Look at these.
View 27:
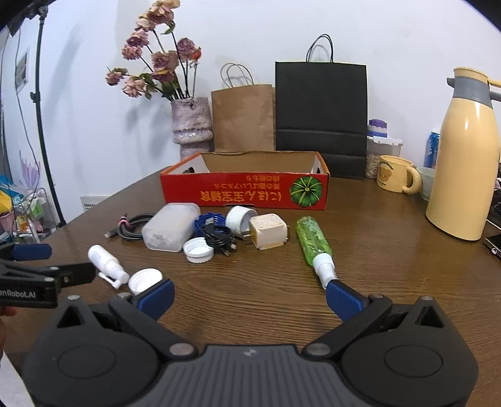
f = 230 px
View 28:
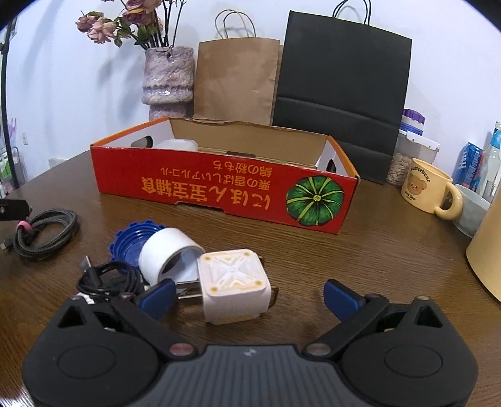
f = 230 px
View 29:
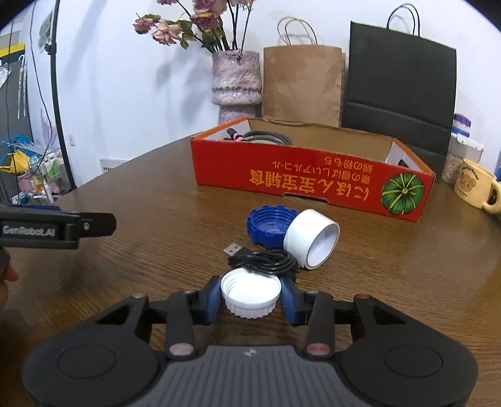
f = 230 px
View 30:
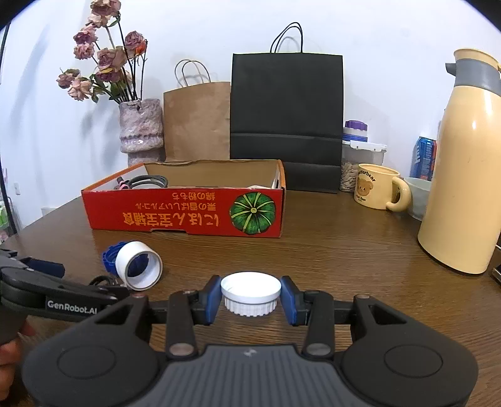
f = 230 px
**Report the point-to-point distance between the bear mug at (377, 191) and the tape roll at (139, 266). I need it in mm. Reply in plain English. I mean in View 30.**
The distance of the bear mug at (377, 191) from the tape roll at (139, 266) is about 421 millimeters.

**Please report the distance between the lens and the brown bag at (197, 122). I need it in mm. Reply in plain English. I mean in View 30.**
The scene depth at the brown bag at (197, 122) is 544 millimeters.

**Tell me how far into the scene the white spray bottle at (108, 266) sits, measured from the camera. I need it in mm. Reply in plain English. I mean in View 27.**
The distance from the camera to the white spray bottle at (108, 266) is 249 millimeters.

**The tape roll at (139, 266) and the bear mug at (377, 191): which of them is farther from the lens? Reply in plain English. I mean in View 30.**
Of the two, the tape roll at (139, 266) and the bear mug at (377, 191), the farther is the bear mug.

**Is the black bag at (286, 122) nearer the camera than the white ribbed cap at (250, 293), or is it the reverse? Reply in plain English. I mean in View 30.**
Measured from the camera, the closer of the black bag at (286, 122) and the white ribbed cap at (250, 293) is the white ribbed cap.

